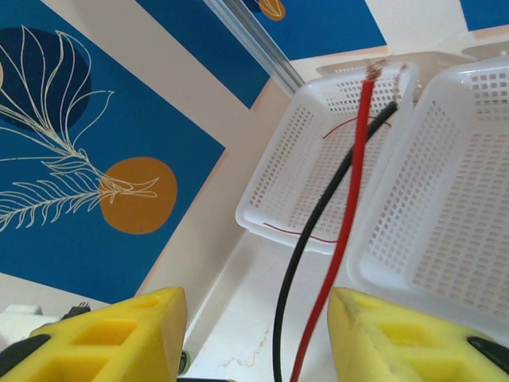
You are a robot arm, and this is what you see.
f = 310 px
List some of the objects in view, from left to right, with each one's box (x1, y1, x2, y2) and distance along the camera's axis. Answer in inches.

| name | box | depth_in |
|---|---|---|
| white plastic basket | [236, 64, 418, 253] | 26.8 |
| white plastic basket | [347, 57, 509, 342] | 17.7 |

